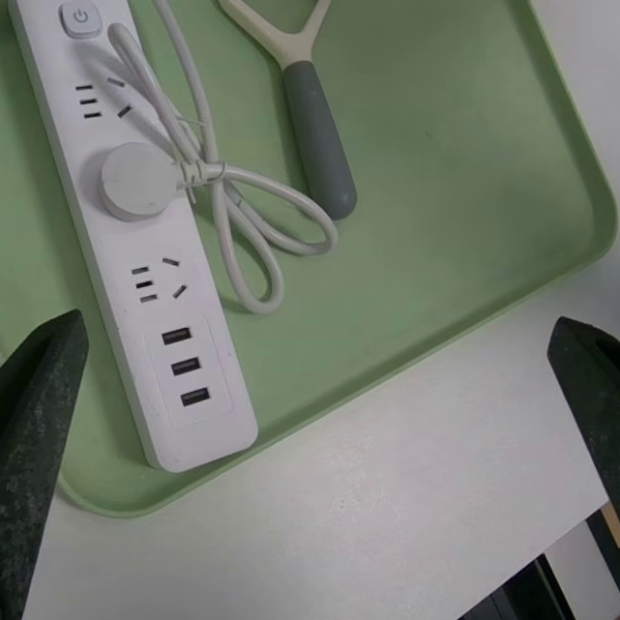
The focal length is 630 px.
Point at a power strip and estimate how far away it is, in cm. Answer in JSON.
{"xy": [146, 259], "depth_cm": 27.3}
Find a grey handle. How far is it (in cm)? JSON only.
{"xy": [327, 167], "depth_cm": 32.3}
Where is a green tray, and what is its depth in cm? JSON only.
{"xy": [486, 214], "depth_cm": 38.0}
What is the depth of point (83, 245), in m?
0.276
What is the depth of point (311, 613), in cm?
31.8
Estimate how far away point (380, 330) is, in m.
0.346
